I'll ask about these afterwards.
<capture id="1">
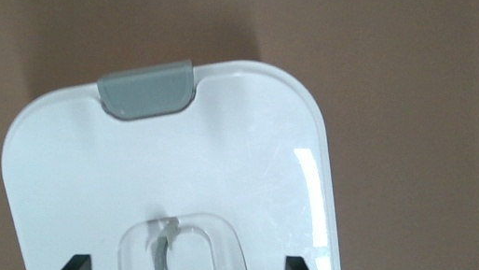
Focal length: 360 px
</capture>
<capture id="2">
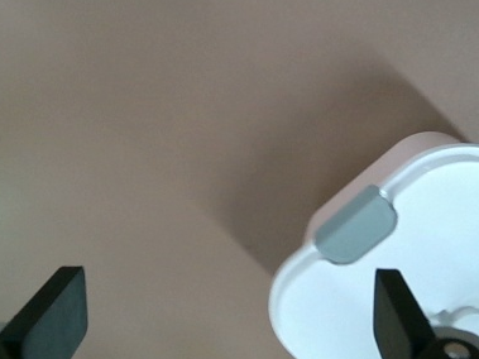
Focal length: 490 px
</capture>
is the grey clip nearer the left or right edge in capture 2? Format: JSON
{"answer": "right"}
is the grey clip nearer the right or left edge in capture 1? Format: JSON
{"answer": "left"}
